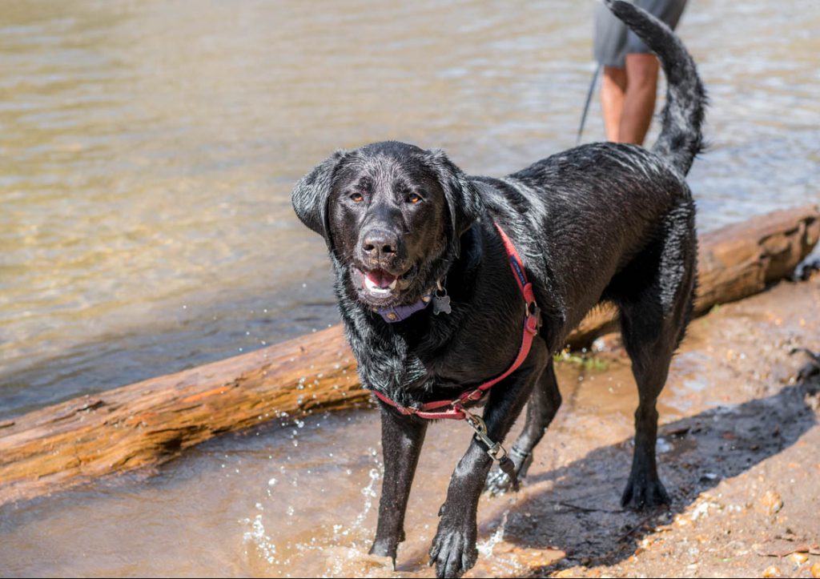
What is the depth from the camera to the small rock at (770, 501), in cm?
405.1
